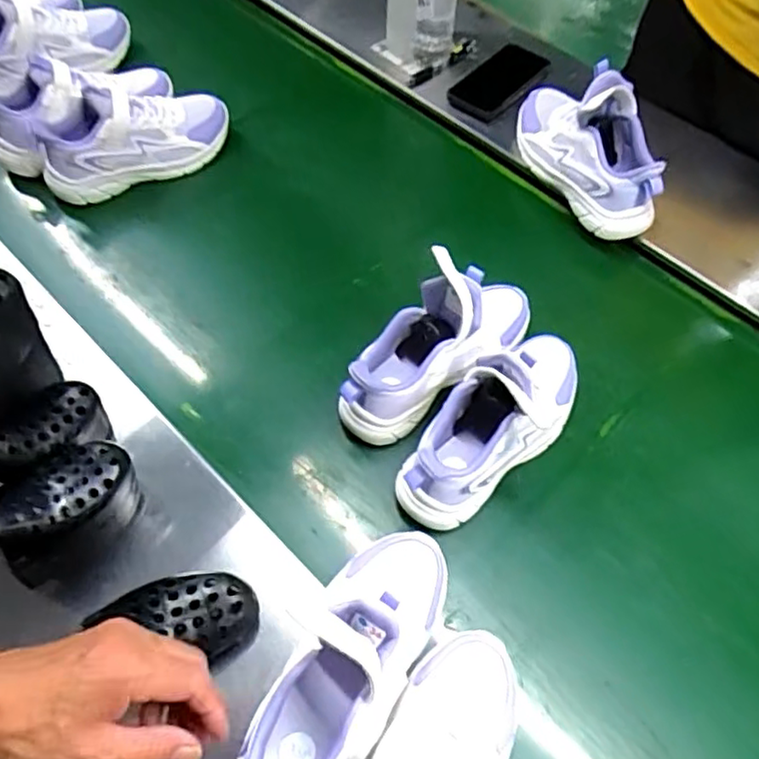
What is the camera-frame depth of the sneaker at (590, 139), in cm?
79.8
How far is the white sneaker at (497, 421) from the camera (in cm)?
65.0
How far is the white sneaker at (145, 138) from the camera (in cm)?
87.1
